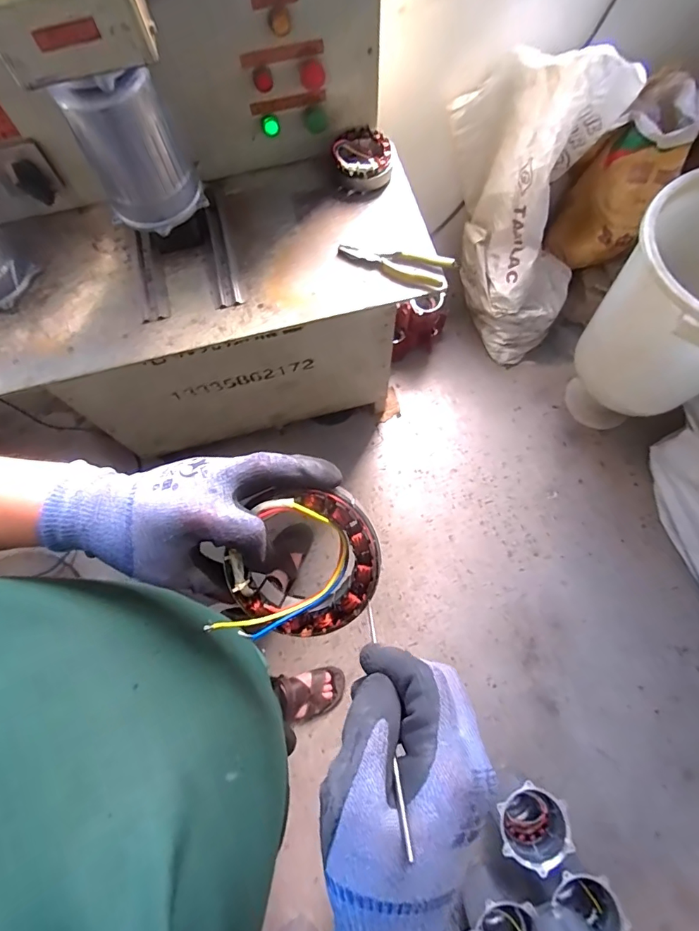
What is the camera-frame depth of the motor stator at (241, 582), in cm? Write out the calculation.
Opposite edges: (223, 562), (381, 562)
Real size parallel to the image plane ≈ 11.8 cm
Apparent size = 381 - 223 = 158 px
Focal length ≈ 450 px
Distance = focal length · real size / apparent size = 450 · 11.8 / 158 = 33.6 cm
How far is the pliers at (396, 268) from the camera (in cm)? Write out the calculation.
Opposite edges: (337, 252), (457, 268)
Real size parallel to the image plane ≈ 20.8 cm
Apparent size = √((457 - 337)² + (268 - 252)²) = 121 px
Distance = focal length · real size / apparent size = 450 · 20.8 / 121 = 77.4 cm
